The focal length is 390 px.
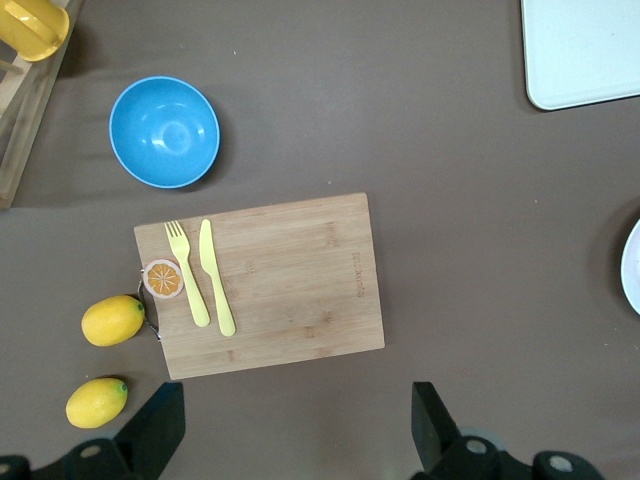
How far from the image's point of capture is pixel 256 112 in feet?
1.741

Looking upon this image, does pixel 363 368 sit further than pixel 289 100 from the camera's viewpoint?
Yes

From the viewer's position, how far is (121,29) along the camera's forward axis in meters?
0.505

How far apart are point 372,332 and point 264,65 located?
1.341 ft

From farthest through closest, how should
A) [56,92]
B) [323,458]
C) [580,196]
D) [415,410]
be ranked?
[323,458], [580,196], [56,92], [415,410]

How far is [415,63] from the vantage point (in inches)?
20.83

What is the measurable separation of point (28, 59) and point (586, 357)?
2.904 feet

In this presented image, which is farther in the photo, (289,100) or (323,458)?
(323,458)

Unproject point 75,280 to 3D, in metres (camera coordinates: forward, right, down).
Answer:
(0.560, -0.361, 0.053)

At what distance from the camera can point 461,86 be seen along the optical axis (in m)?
0.537

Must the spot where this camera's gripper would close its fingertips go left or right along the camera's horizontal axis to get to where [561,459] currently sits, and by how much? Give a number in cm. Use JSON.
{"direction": "right", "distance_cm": 7.0}

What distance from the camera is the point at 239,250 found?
55.1 cm

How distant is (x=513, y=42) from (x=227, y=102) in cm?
40.2

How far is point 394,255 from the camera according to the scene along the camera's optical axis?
0.575m

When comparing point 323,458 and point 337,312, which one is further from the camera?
point 323,458

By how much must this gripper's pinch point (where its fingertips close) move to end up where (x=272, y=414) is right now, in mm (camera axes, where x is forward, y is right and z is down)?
(449, -70, 208)

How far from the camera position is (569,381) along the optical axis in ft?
2.058

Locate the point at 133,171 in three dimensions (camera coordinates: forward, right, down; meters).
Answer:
(0.488, -0.240, -0.092)

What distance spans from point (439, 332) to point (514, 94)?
364mm

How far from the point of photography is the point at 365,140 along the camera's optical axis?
1.785 ft

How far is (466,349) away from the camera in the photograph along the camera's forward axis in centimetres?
60.8

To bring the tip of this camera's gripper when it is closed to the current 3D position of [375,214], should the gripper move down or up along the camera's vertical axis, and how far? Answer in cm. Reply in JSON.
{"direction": "up", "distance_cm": 10.5}

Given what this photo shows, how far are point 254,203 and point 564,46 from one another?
0.484m

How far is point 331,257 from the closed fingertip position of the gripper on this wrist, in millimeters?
398

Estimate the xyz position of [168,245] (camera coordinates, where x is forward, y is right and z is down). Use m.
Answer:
(0.544, -0.217, 0.002)

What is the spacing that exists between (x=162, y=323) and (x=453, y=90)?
0.533 m

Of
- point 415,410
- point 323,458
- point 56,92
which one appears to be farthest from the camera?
point 323,458
